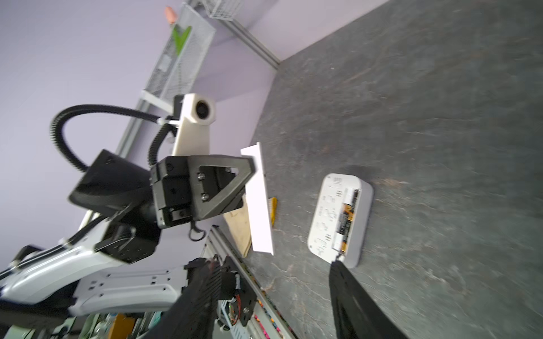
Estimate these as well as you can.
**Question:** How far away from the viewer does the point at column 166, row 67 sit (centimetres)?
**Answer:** 61.2 cm

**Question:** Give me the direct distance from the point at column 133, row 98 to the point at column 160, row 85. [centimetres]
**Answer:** 9.0 cm

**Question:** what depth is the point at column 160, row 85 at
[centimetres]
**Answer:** 60.8 cm

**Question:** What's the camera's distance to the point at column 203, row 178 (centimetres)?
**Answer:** 18.9 cm

